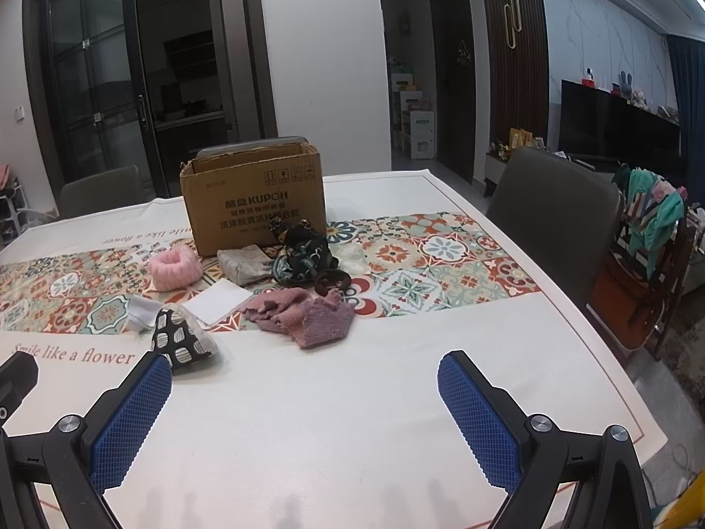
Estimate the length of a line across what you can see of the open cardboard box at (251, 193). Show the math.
Physical size ≈ 23.0 cm
Endpoints: (185, 206), (322, 181)
Size in pixels = √((322 - 185)² + (206 - 181)²) = 139 px
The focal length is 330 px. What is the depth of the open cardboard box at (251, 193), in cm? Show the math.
Depth = focal length · physical size / size in pixels = 330 · 23.0 / 139 = 54.6 cm
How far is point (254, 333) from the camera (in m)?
0.39
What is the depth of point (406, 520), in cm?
18.3
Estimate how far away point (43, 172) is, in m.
1.60
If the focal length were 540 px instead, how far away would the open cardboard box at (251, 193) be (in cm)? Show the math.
Depth = focal length · physical size / size in pixels = 540 · 23.0 / 139 = 89.4 cm
